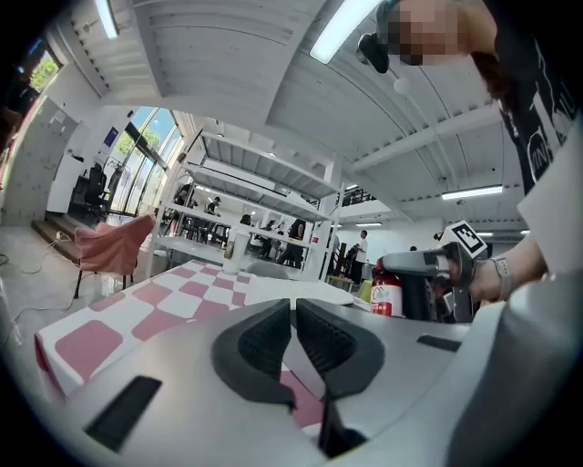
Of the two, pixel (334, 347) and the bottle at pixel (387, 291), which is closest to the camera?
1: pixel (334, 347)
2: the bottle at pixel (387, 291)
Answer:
1: pixel (334, 347)
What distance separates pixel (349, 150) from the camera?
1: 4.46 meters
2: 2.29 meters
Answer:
2: 2.29 meters
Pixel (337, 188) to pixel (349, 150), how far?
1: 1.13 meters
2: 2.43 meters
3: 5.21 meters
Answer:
1: 1.13 meters
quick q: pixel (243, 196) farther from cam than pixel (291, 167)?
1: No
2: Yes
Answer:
2: Yes
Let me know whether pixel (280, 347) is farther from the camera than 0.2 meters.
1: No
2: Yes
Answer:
1: No
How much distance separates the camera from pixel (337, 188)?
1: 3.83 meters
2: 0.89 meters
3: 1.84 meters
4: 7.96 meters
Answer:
3: 1.84 meters
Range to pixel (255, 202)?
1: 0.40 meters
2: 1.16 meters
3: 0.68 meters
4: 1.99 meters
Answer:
4: 1.99 meters
